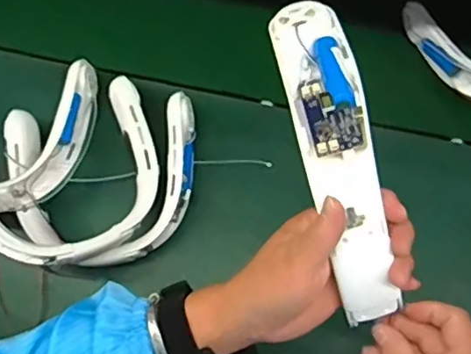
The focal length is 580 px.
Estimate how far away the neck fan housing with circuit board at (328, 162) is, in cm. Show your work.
Endpoints: (297, 2), (382, 318)
Actual size ≈ 23.0 cm
Apparent size = √((382 - 297)² + (318 - 2)²) = 327 px
Distance = focal length · actual size / apparent size = 580 · 23.0 / 327 = 40.8 cm
